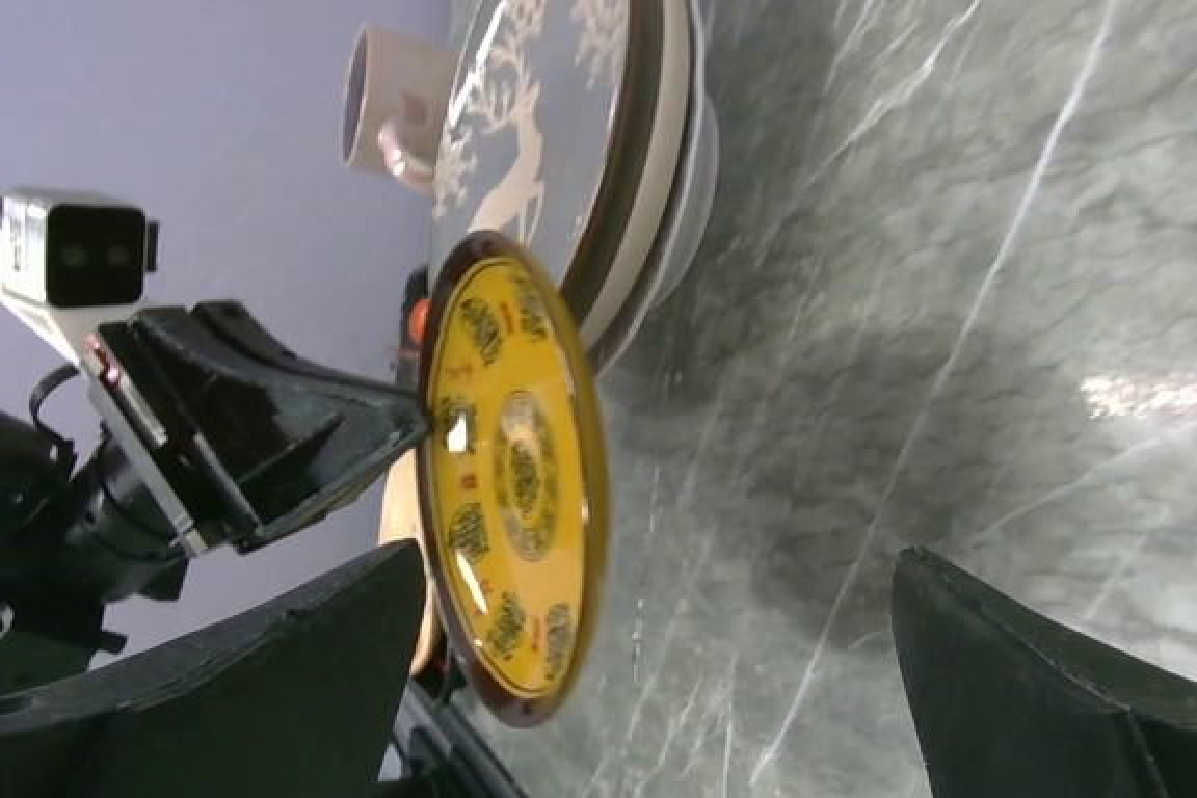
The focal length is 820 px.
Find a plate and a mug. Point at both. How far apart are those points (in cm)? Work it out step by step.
Plate: pixel (514, 470), depth: about 27.5 cm
Mug: pixel (400, 75), depth: about 47.9 cm
Gap across the image: about 25.6 cm
Depth gap = 47.9 - 27.5 = 20.4 cm
Total distance = sqrt(gap across the image^2 + depth gap^2) = sqrt(25.6^2 + 20.4^2) = 32.7 cm
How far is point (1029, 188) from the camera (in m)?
0.222
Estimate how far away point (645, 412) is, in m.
0.397
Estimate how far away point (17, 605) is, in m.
0.347
